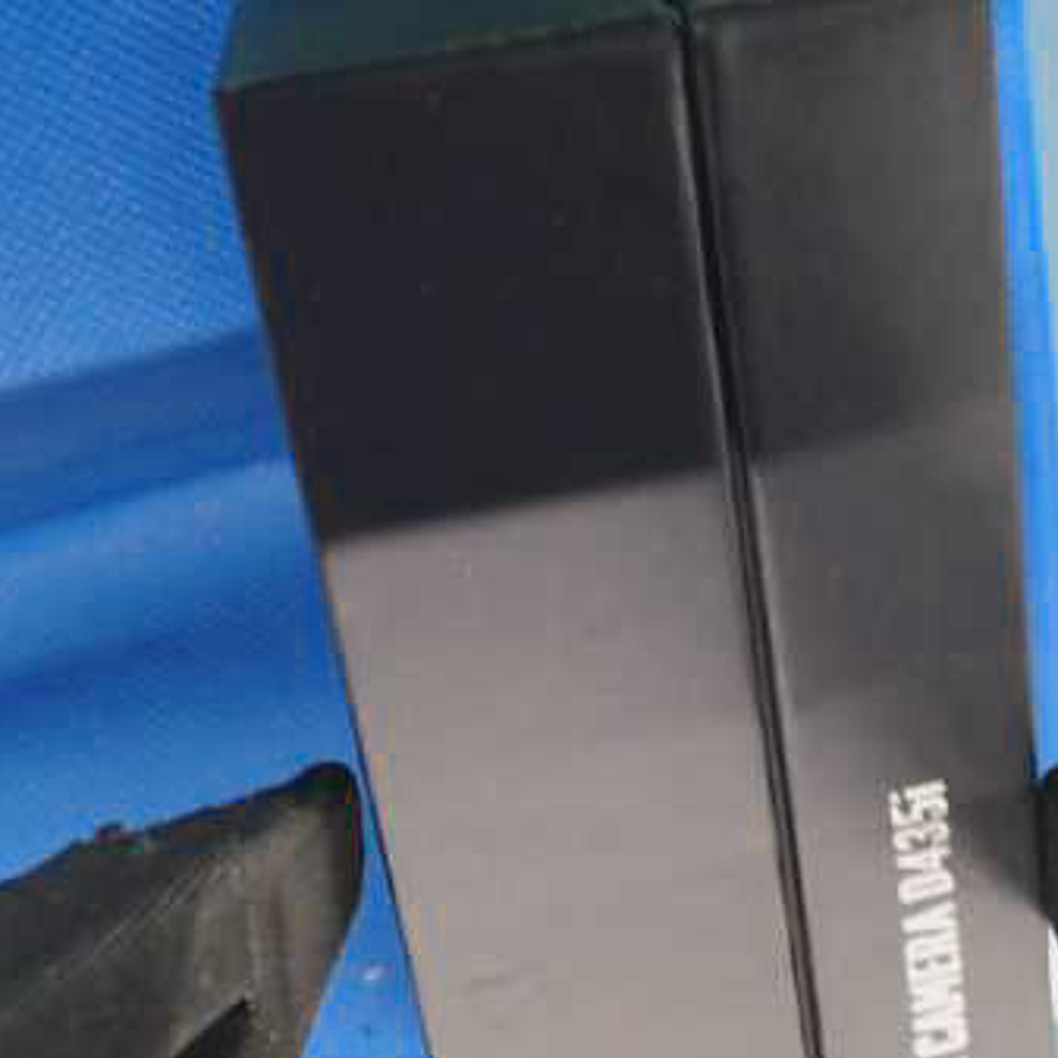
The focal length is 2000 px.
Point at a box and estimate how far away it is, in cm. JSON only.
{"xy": [701, 786], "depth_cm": 15.4}
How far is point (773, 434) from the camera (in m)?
0.142
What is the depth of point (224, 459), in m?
0.232
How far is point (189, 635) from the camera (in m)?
0.239
